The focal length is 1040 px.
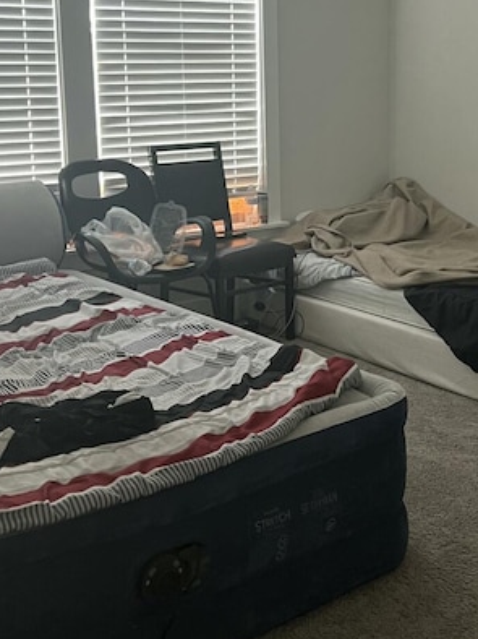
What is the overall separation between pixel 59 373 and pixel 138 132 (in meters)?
2.09

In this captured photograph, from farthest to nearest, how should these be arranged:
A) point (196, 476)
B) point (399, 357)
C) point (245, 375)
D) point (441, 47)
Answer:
1. point (441, 47)
2. point (399, 357)
3. point (245, 375)
4. point (196, 476)

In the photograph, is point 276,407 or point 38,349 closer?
point 276,407

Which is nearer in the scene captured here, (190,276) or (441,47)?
(190,276)

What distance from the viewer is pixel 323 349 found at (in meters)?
4.57

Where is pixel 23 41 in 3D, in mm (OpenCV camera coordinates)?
(-903, -1171, 4397)

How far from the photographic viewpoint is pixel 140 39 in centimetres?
470

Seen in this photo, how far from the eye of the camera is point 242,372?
2875 mm

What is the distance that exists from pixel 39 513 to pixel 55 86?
2838 millimetres

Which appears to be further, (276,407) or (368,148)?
(368,148)

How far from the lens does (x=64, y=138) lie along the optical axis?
457 centimetres

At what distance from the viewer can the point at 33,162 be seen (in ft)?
14.9

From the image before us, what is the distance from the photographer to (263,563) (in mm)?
2383

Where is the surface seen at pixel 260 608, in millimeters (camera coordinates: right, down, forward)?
(52, 650, 2412)

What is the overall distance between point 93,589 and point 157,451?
0.32 metres

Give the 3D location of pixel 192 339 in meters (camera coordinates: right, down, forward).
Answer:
(-0.14, 0.06, 3.20)

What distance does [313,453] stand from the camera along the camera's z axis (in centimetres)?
242

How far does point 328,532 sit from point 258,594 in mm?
219

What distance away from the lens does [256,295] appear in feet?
15.8

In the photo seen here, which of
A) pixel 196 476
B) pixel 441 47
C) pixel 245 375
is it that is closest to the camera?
pixel 196 476

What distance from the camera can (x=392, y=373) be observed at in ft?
14.0

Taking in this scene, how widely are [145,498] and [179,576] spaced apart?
7.4 inches

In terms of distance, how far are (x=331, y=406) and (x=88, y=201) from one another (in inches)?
84.0
